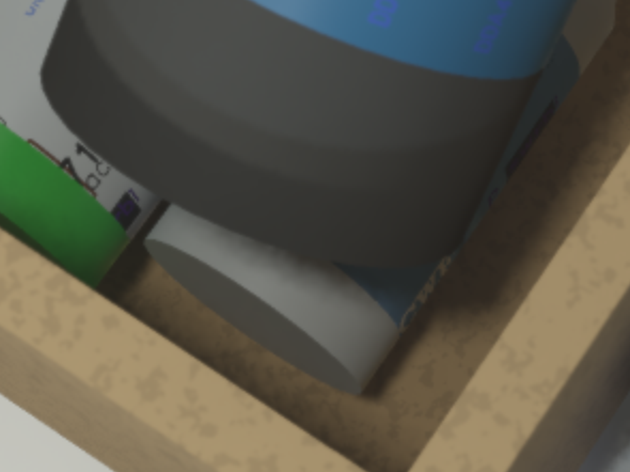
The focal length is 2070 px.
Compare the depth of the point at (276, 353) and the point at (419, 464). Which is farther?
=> The point at (276, 353) is the farther one.
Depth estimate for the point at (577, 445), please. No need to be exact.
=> I'd estimate 43 cm.
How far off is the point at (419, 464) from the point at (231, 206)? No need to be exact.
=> Close to 7 cm.
